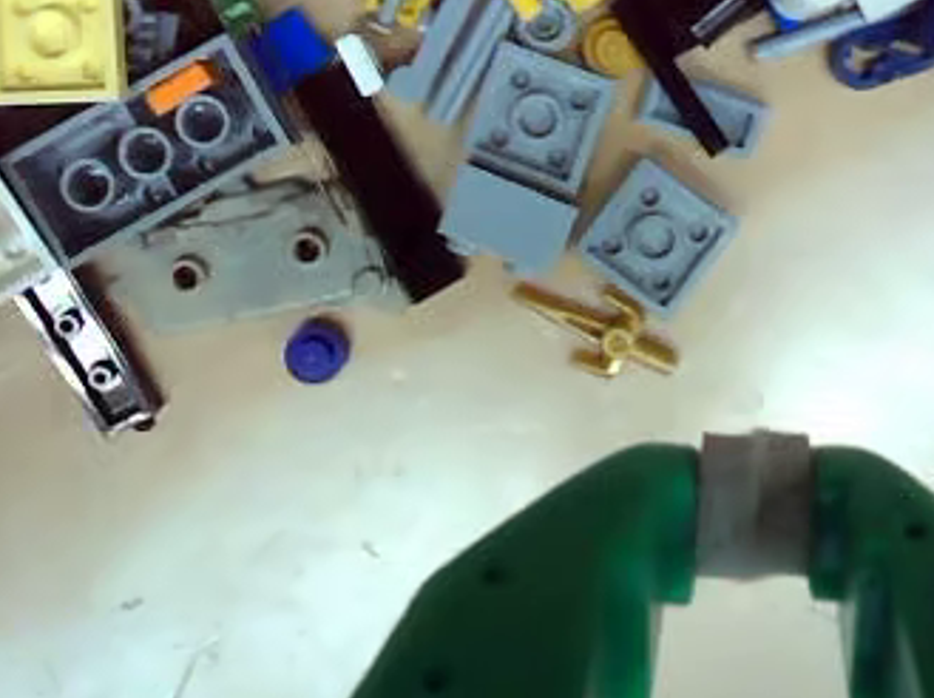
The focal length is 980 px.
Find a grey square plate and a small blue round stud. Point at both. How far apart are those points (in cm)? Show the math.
Grey square plate: pixel (660, 231), depth: about 14.0 cm
Small blue round stud: pixel (319, 347), depth: about 13.6 cm
Gap in the image plane: about 5.0 cm
Depth gap = 14.0 - 13.6 = 0.4 cm
Straight-line distance = sqrt(gap in the image plane^2 + depth gap^2) = sqrt(5.0^2 + 0.4^2) = 5.0 cm
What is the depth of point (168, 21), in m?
0.125
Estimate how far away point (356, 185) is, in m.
0.132
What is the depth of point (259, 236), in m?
0.132
